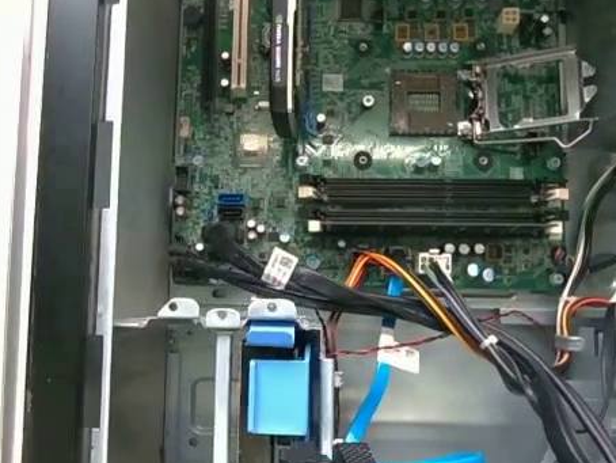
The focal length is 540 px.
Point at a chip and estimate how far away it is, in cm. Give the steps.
Pixel: (425, 110)
Opposite edges: (391, 103), (456, 103)
Size in pixels = 456 - 391 = 65 px
True size ≈ 4.1 cm
Depth = focal length × true size / size in pixels = 540 × 4.1 / 65 = 34.1 cm
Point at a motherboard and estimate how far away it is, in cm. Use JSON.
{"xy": [338, 44], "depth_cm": 34.8}
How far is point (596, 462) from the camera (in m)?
0.24
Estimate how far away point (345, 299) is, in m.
0.27
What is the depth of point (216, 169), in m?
0.34
